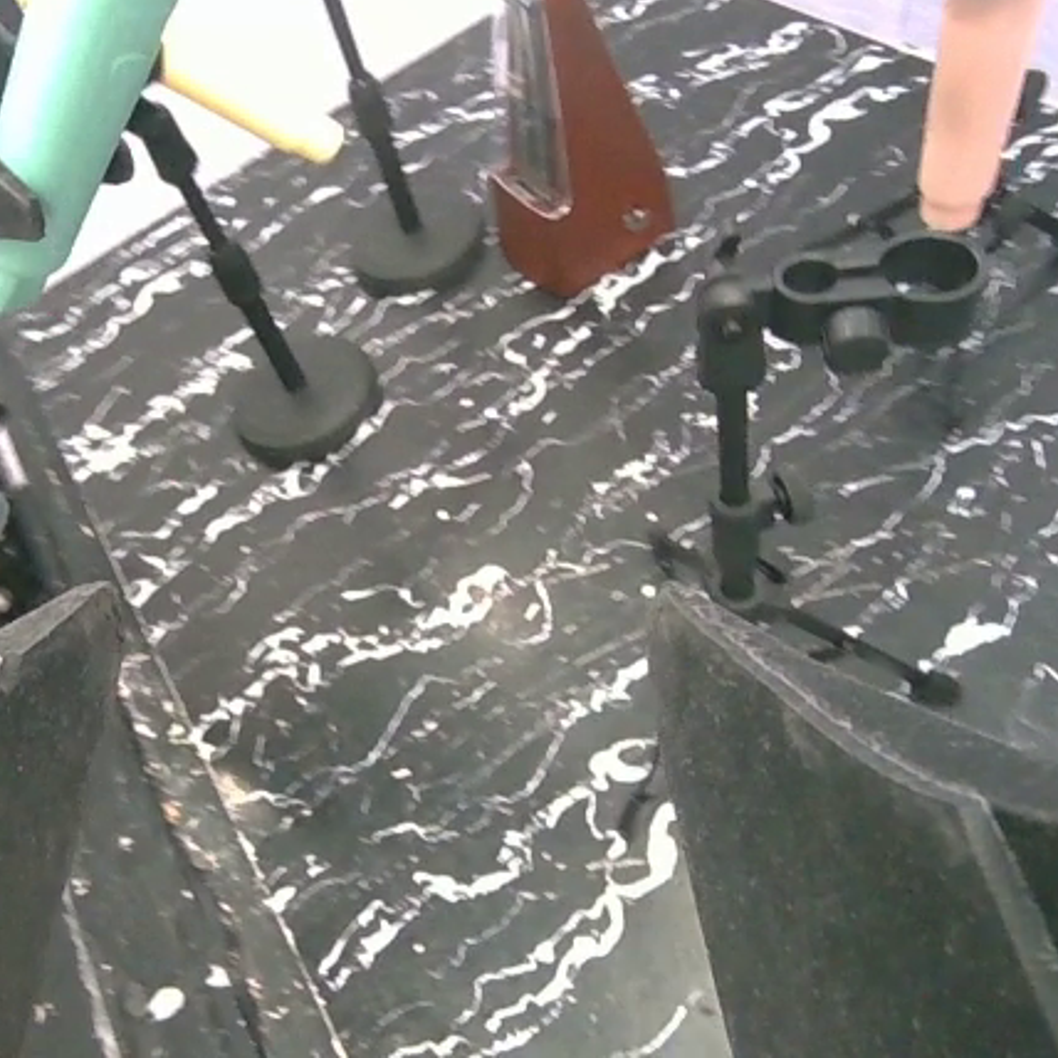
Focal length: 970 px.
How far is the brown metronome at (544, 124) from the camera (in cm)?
64.5
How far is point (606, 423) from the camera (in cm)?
60.9
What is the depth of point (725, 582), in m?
0.40
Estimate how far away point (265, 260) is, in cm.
81.9
